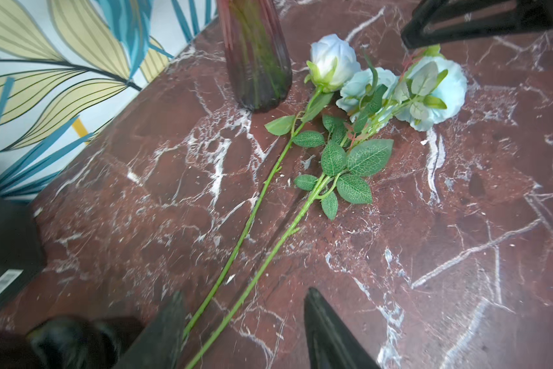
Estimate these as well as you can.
TCP centering move for the vase: 0.017 metres to the right, 0.089 metres up
forward distance from the gripper tips along the tool axis to the vase: 0.271 metres
TCP to the long green stem near (324, 179) along tool axis: 0.178 metres
gripper advance to level with the barcode label near (4, 281): 0.157 metres
gripper lateral delta to the long green stem near (324, 179): 0.099 metres to the right
